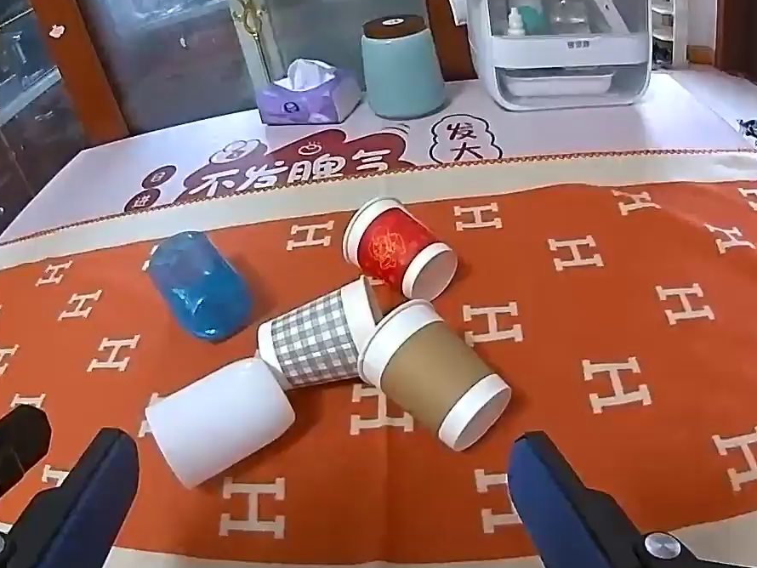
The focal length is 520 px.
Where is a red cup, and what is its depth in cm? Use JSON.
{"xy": [387, 242], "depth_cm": 42.3}
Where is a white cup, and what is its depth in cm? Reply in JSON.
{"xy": [213, 423], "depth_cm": 33.8}
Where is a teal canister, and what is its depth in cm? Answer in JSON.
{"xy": [401, 73], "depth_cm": 67.2}
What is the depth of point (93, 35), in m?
0.828
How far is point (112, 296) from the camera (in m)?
0.556
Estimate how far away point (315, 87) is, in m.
0.750
